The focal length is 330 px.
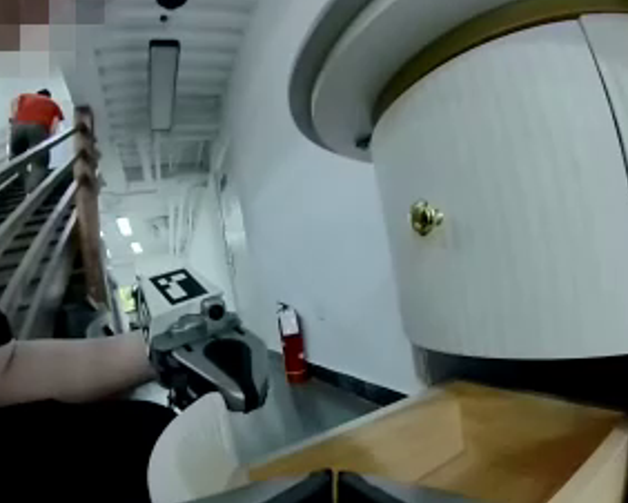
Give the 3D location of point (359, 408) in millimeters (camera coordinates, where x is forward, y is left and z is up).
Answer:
(1381, -201, -699)

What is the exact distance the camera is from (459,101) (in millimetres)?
232

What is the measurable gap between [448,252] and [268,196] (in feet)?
7.158

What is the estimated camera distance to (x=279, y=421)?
1398 mm

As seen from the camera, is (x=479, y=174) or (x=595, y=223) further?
(x=479, y=174)

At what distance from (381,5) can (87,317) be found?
2201 millimetres

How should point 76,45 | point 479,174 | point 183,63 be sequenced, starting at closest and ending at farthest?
1. point 479,174
2. point 76,45
3. point 183,63

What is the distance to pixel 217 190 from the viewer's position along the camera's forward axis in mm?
4095

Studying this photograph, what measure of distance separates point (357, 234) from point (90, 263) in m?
2.137

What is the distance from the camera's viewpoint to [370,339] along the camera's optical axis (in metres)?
1.353

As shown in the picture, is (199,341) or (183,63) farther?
(183,63)

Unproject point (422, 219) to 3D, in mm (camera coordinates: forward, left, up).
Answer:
(254, -83, 26)

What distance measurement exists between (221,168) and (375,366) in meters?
3.013

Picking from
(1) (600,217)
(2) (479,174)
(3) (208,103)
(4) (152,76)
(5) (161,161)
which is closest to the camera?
(1) (600,217)

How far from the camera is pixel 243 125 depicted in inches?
107.59

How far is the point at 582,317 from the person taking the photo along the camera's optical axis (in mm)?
176

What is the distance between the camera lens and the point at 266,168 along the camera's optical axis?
2321mm

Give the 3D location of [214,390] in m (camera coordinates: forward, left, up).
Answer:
(0.280, 0.091, -0.122)

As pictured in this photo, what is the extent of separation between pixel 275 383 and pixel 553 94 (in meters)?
2.074

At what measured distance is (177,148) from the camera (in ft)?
12.895

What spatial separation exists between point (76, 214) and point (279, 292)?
174.7 cm

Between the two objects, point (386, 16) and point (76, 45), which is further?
point (76, 45)

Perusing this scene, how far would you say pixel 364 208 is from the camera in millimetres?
1298
